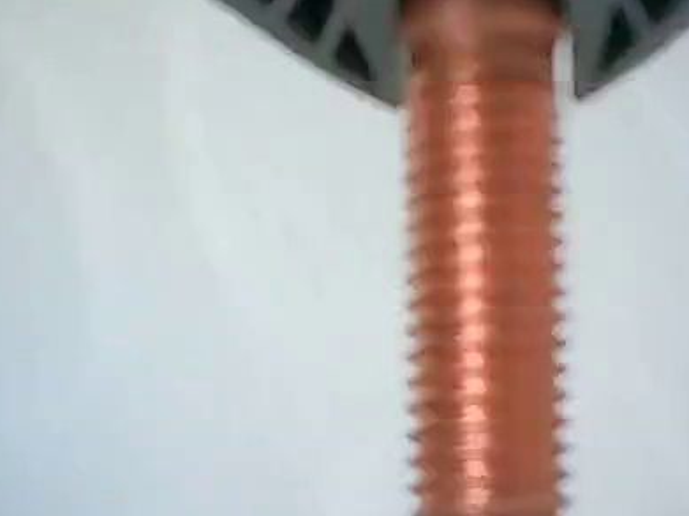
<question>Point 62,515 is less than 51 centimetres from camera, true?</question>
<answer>Yes.</answer>
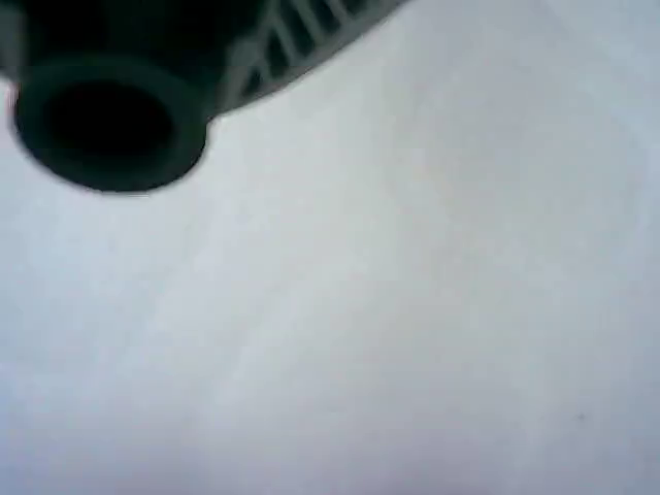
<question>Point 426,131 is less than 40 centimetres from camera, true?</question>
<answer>Yes.</answer>
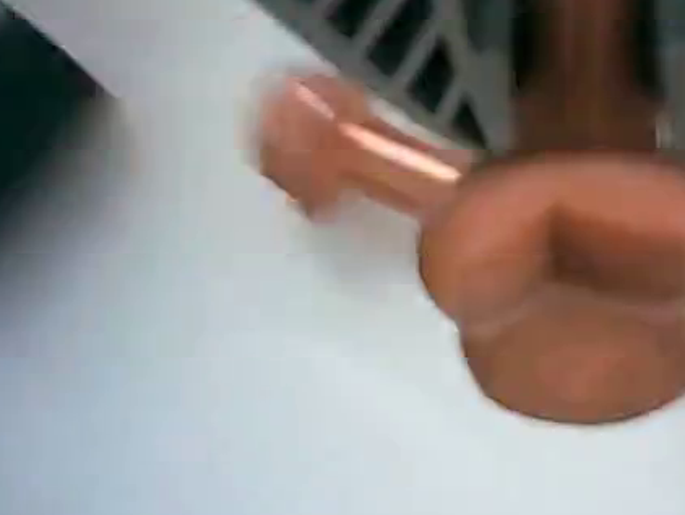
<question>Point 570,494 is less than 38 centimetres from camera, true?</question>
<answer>Yes.</answer>
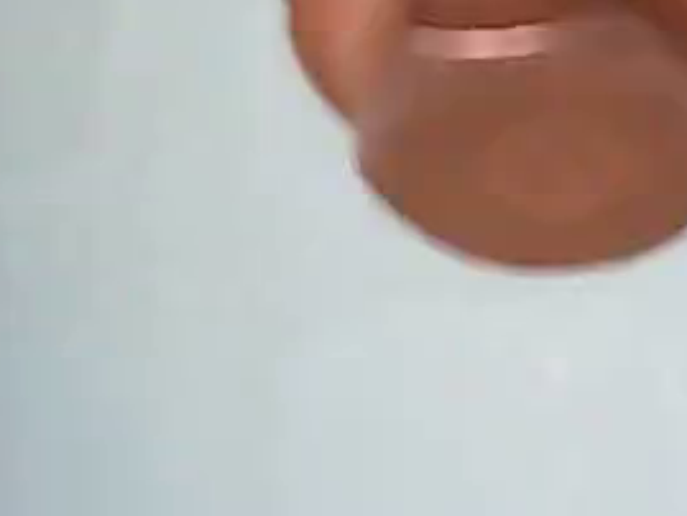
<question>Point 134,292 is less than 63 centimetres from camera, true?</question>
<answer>Yes.</answer>
